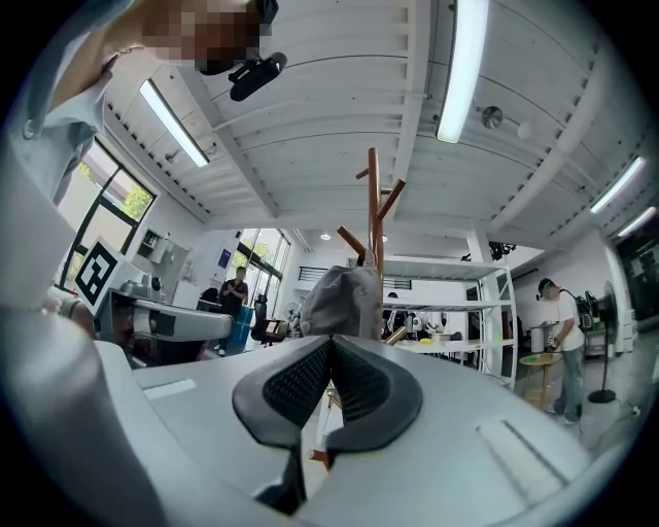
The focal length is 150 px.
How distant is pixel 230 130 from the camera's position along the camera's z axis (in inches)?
51.32

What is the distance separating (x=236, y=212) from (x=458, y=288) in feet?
19.59

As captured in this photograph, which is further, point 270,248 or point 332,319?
point 270,248

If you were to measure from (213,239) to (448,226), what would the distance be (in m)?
5.00

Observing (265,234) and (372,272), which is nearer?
(372,272)

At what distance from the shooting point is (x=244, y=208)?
2.78m

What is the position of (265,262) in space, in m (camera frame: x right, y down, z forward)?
(-2.201, 0.092, 4.962)

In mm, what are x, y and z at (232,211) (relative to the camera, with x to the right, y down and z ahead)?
(-2112, -1044, 2920)

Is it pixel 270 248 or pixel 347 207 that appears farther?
pixel 270 248

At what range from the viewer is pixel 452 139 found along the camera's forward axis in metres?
0.86

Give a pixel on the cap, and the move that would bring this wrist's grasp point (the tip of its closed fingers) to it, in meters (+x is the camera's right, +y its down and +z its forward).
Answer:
[345, 300], offset (0.029, 0.007, 0.123)

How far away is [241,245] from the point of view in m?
4.29

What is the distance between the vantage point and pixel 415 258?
1469 mm

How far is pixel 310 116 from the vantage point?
120.1cm

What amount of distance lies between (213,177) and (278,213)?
1.29 metres

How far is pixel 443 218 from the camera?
216.9 cm

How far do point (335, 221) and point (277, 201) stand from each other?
1.06 m

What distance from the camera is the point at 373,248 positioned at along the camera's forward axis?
1.012ft
